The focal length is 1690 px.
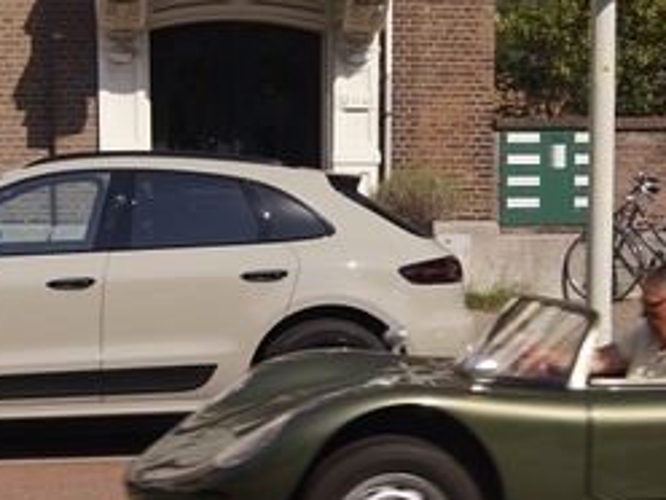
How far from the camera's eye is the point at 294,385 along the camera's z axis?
669 cm

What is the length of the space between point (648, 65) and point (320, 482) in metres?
14.3

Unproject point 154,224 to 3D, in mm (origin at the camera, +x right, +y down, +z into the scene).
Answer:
(-983, -140, 9355)

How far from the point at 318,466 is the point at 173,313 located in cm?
328

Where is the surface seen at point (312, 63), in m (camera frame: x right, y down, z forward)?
(-0.20, -1.83, 16.69)

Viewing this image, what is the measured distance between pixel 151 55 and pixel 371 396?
10771mm

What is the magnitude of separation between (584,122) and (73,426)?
26.5 feet

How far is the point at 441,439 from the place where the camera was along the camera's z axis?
6.16 meters

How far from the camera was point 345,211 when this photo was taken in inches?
378

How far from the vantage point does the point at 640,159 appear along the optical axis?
17.1 meters

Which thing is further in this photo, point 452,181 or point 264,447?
point 452,181

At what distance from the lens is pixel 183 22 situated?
16.2 m

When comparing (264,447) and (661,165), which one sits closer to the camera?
(264,447)

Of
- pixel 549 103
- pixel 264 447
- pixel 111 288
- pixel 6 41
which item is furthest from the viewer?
pixel 549 103

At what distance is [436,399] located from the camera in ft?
19.8

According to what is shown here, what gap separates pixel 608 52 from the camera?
1184 centimetres

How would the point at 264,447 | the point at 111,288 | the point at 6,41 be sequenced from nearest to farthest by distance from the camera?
the point at 264,447
the point at 111,288
the point at 6,41

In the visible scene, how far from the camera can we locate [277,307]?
927cm

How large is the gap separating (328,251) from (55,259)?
1.50m

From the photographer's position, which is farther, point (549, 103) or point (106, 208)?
point (549, 103)

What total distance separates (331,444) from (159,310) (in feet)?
10.8

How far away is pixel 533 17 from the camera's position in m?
21.4

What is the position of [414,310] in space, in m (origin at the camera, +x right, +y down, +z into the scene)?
(0.46, 0.34, 9.43)
